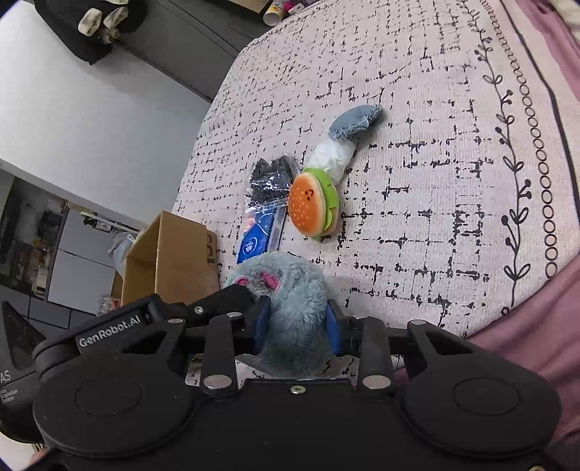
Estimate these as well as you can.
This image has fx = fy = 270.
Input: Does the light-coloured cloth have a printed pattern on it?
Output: Yes, the cloth has a printed pattern on it.
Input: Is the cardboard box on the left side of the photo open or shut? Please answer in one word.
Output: Open
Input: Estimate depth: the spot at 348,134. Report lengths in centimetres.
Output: 22.1 centimetres.
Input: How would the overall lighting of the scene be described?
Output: Bright and fairly even
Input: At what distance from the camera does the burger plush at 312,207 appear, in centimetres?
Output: 21.6 centimetres.
